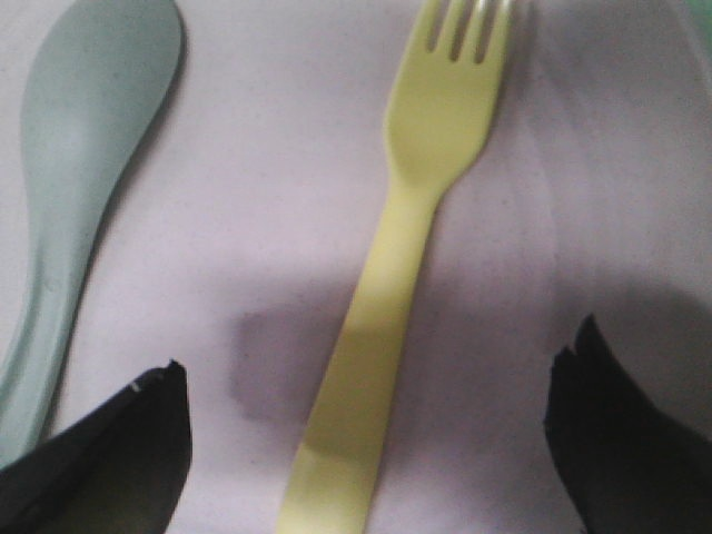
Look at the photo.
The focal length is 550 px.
The distance from the fingertips to the pale yellow fork located at [443, 97] is seven centimetres.
